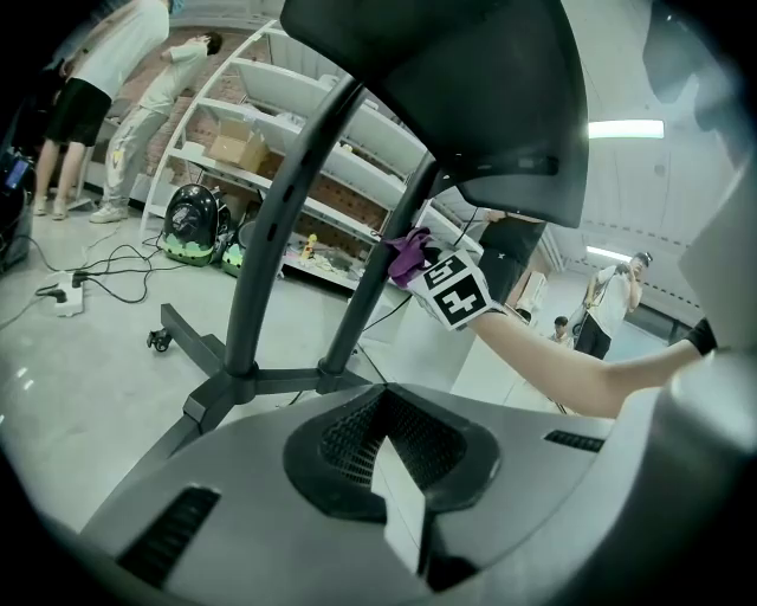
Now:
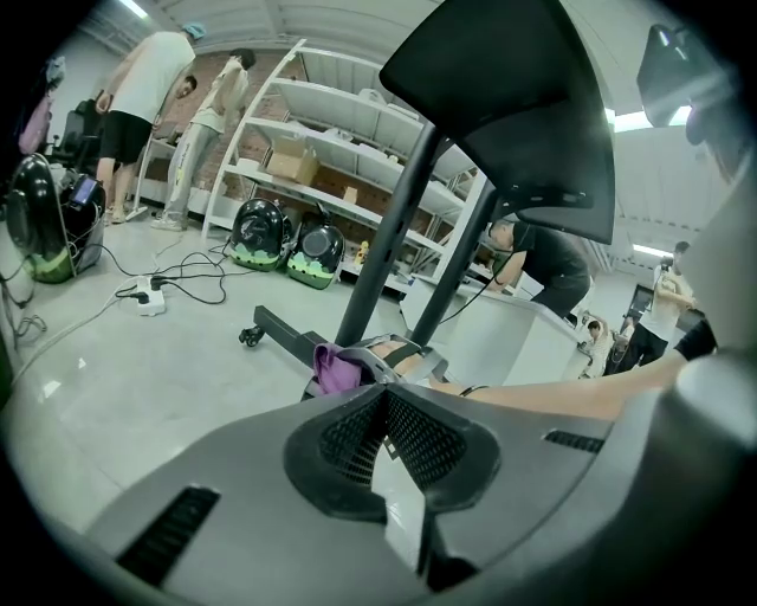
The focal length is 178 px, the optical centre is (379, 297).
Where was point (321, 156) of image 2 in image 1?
[270, 142]
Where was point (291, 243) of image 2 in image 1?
[228, 234]
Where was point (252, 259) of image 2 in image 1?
[183, 252]
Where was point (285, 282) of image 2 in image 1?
[219, 278]
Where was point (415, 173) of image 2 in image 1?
[319, 127]
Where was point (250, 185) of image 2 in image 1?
[196, 171]
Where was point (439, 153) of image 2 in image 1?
[353, 105]
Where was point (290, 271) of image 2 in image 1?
[225, 266]
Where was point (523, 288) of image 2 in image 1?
hidden
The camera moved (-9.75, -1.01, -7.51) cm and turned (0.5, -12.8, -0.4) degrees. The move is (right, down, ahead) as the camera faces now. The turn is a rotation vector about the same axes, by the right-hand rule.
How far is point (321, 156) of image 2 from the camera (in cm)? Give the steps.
Same point in image 1: (270, 142)
Lens distortion: too large to triangulate
Depth ≈ 139.9 cm
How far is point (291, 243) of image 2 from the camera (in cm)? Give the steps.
Same point in image 1: (228, 234)
Lens distortion: too large to triangulate
Depth ≈ 115.8 cm
